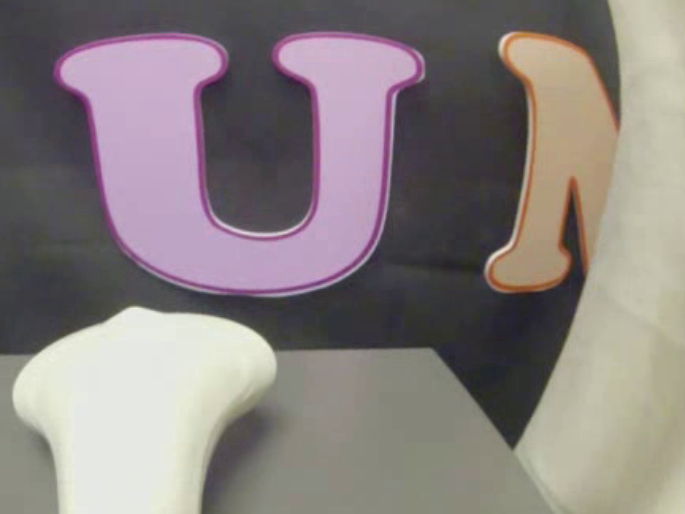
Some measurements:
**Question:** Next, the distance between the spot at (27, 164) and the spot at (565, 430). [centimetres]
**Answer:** 48.0

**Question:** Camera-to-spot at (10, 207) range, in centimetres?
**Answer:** 42.0

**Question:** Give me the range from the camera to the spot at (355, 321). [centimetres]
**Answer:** 55.2

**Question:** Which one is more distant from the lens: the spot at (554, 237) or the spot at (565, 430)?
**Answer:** spot at (554, 237)

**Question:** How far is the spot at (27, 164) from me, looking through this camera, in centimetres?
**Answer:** 41.7

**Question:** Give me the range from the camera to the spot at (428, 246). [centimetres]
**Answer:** 53.9

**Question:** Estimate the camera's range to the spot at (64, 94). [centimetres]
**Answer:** 41.0

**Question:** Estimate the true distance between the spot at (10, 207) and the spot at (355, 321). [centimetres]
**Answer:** 37.3

